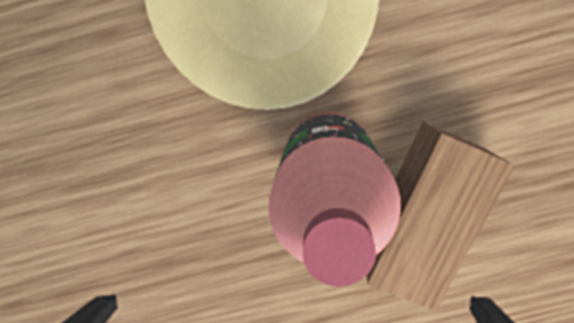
Input: whats closer to the camera the bottle at (328, 187) or the block at (437, 213)
Format: JSON
Output: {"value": "bottle"}
Input: closer one? the spot at (317, 84) / the spot at (358, 151)
Format: JSON
Output: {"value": "spot at (358, 151)"}
Input: Is the spot at (355, 154) or the spot at (200, 100) the nearer one? Format: JSON
Output: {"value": "spot at (355, 154)"}
Input: For this image, is the spot at (153, 309) less than 1000mm away from the camera? Format: JSON
Output: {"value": true}
Input: Estimate depth: the spot at (353, 100). Answer in mm. Format: JSON
Output: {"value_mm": 370}
Input: what is distance of the spot at (569, 179) to the camera
Answer in mm. Format: JSON
Output: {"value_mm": 372}
Input: Next, the distance between the bottle at (328, 187) and the block at (437, 213). Answer in mm. Format: JSON
Output: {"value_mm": 134}
Input: Tell me how far it is between the spot at (353, 100) and the spot at (358, 151). Answer in mm. Format: JSON
Output: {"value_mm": 137}
